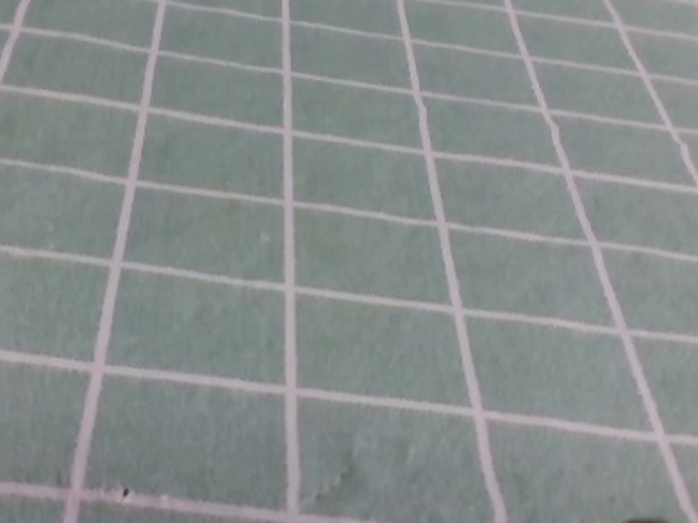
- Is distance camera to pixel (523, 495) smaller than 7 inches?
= no
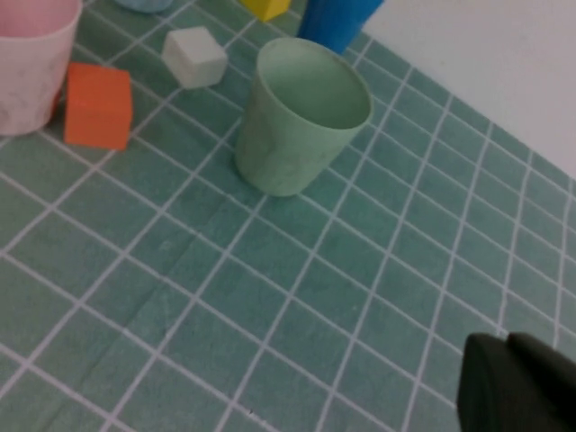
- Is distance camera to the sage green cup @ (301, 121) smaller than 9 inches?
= no
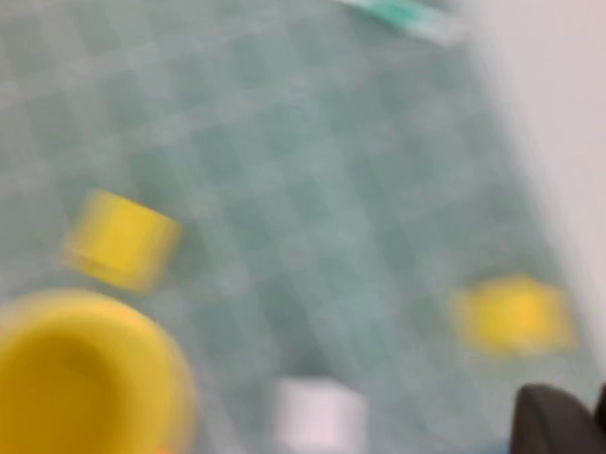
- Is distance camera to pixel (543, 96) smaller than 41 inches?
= yes
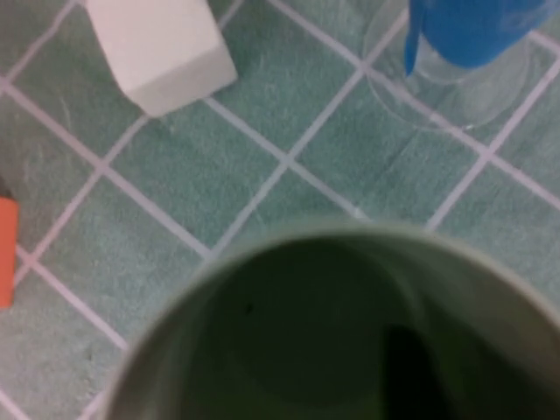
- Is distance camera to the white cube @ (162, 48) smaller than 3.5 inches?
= no
